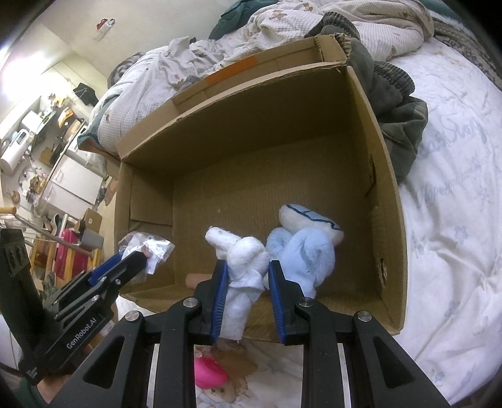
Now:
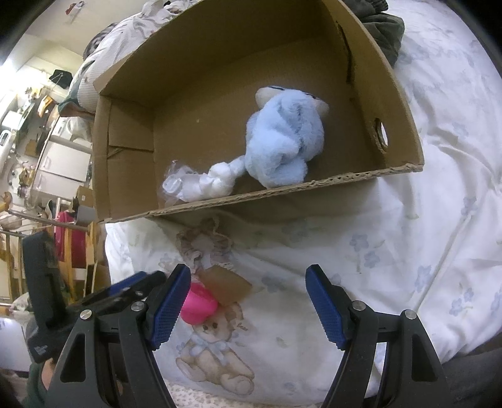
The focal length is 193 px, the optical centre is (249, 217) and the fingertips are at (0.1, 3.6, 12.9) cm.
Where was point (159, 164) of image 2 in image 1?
[177, 241]
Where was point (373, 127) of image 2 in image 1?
[379, 260]
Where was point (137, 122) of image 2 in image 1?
[158, 194]
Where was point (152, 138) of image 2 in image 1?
[171, 212]
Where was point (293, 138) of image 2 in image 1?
[310, 279]
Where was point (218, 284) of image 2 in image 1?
[229, 363]
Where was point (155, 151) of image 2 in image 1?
[174, 226]
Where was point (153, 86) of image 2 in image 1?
[176, 162]
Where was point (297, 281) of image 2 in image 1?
[296, 368]
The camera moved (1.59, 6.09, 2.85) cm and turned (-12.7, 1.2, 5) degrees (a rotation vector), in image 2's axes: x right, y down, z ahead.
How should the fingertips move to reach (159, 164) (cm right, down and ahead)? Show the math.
Same point in image 1: (177, 241)
Lens distortion: too large to triangulate
Estimated depth: about 25.4 cm
Right of the camera: about -13.1 cm
Down from the camera: about -7.7 cm
From the fingertips = (right, down, depth) - fingertips = (-13.1, -7.7, 25.4) - (0.1, 3.6, 12.9) = (-13.2, -11.3, 12.5) cm
Between the fingers? no
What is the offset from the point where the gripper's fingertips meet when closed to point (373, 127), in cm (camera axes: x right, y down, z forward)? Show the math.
Same point in image 1: (379, 260)
Lens distortion: too large to triangulate
Estimated depth: about 11.0 cm
Right of the camera: about 9.2 cm
Down from the camera: about -6.6 cm
From the fingertips = (right, down, depth) - fingertips = (9.2, -6.6, 11.0) - (0.1, 3.6, 12.9) = (9.1, -10.2, -1.9) cm
Between the fingers? no
